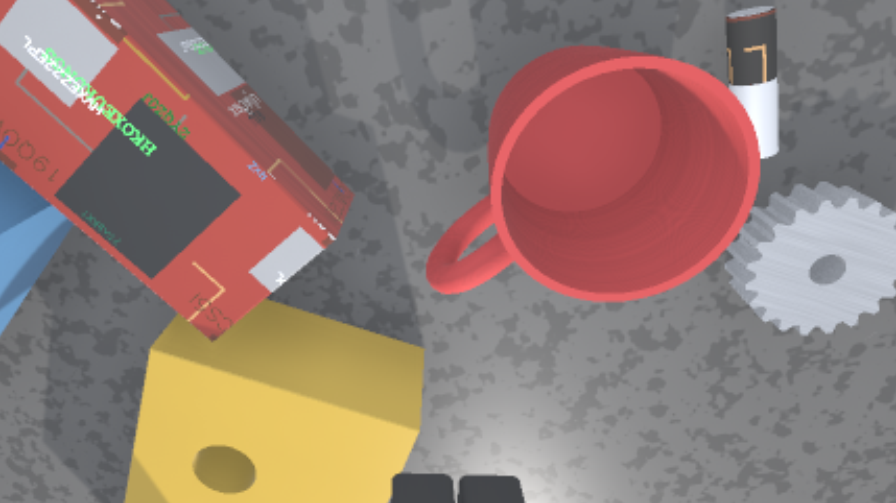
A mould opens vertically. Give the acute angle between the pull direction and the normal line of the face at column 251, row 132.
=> Around 90°
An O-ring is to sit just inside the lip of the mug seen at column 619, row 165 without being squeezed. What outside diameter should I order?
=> Around 66 mm
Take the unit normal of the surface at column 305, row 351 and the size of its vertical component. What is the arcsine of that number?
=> Around 0°
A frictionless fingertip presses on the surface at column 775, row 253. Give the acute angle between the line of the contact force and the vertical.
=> Around 1°
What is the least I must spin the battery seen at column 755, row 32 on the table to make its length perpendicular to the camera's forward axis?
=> Around 77°
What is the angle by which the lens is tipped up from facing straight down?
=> Around 26°
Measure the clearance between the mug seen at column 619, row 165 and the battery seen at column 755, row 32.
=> Around 21 mm
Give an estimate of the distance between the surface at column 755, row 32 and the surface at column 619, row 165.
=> Around 59 mm
